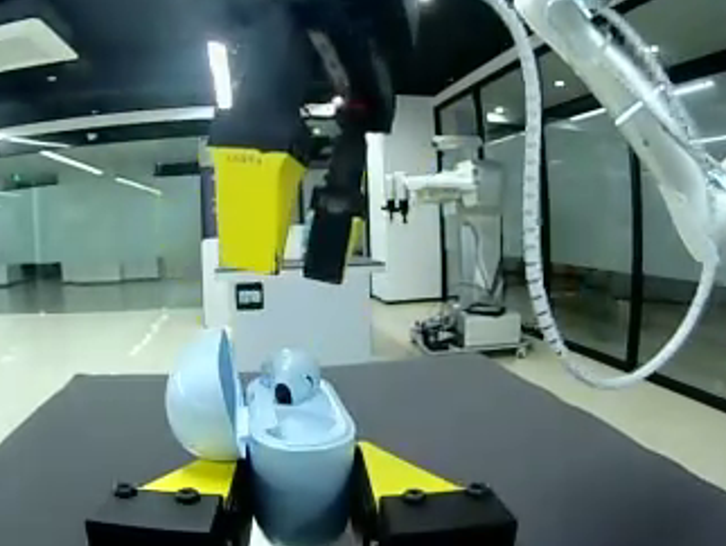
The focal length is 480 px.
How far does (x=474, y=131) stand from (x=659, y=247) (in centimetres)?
244.1

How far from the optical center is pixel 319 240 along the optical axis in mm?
233

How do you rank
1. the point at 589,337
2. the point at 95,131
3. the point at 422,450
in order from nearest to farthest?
1. the point at 422,450
2. the point at 589,337
3. the point at 95,131

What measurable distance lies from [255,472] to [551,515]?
311mm

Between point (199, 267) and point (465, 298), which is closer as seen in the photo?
point (465, 298)

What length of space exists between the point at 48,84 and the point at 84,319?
255.3 centimetres

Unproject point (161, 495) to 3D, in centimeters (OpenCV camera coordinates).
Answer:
(-3.9, 4.4, 8.0)

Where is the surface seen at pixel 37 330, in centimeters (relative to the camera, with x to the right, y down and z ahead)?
(-308.4, 56.2, 373.8)

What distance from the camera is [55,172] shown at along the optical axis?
4534mm

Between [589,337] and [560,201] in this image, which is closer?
[589,337]

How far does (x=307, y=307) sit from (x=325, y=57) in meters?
2.52

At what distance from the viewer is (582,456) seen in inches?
15.98

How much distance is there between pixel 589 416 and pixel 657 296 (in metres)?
2.56

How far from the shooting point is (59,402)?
54.9 centimetres

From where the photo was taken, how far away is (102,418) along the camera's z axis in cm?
51.1

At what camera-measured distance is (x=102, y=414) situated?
52.2 centimetres

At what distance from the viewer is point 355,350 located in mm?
2732

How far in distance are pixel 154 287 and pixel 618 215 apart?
4.44m

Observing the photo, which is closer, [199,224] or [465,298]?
[465,298]

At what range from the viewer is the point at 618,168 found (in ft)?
9.13

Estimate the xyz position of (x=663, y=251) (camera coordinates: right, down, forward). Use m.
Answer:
(1.836, -0.125, 2.466)

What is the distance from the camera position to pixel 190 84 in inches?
186.75

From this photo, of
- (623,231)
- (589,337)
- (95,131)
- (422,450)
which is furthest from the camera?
(95,131)
